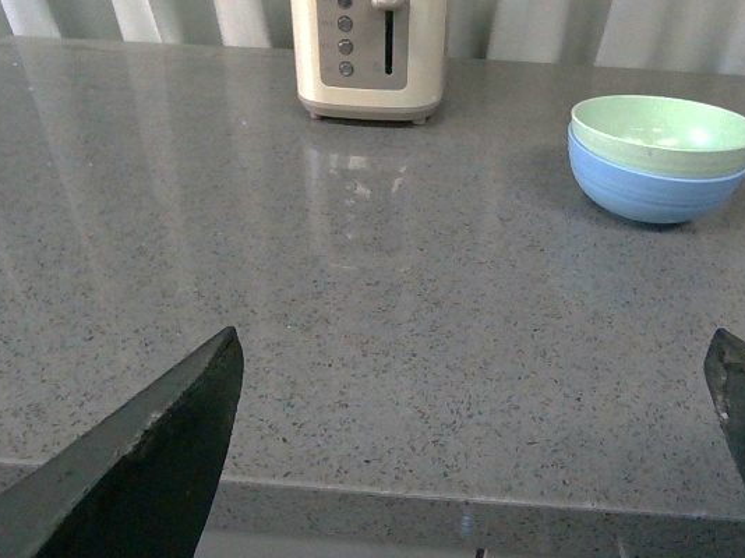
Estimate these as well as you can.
the blue bowl located at (638, 195) left or right of hand = right
the blue bowl located at (638, 195) distance along gripper axis = 267 mm
side shift to align with the green bowl located at (648, 133) = right by 188 mm
remaining stroke from the fingertips to the green bowl located at (648, 133) = 372 mm
